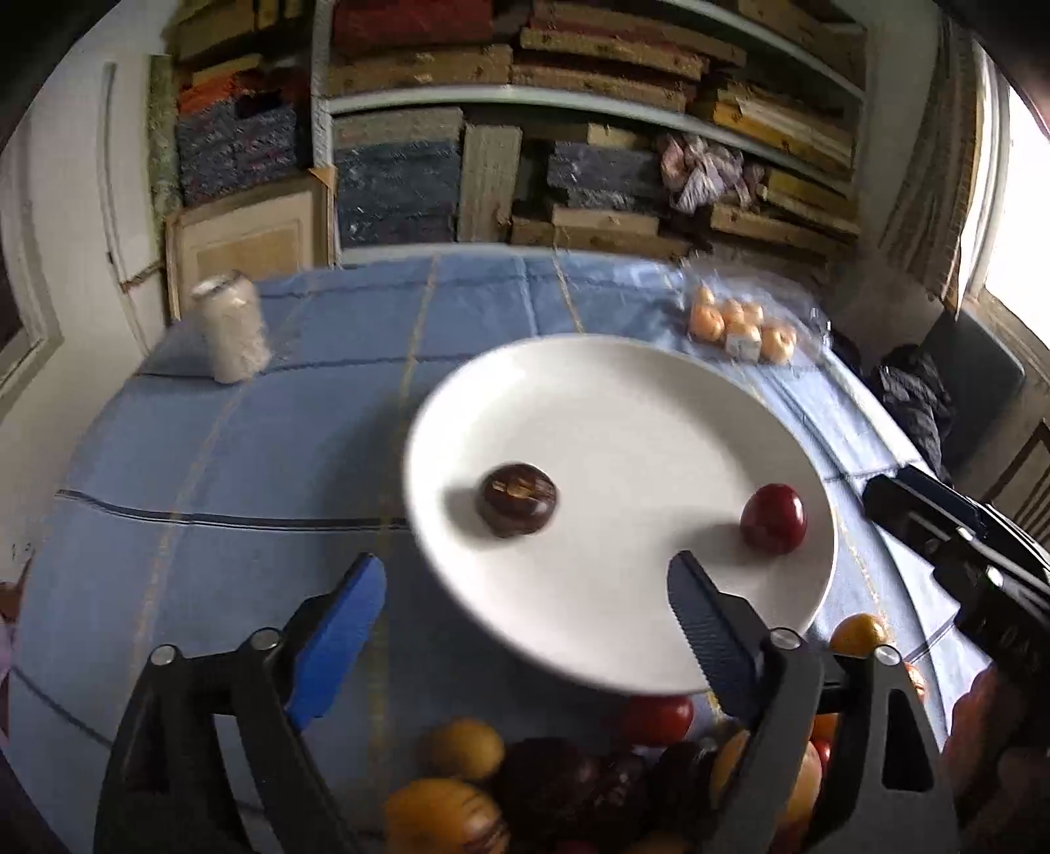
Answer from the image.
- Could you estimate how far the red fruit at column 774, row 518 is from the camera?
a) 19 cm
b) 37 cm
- a) 19 cm
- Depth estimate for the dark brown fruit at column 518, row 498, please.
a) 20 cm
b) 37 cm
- a) 20 cm
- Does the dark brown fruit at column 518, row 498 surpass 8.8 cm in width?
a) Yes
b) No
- b) No
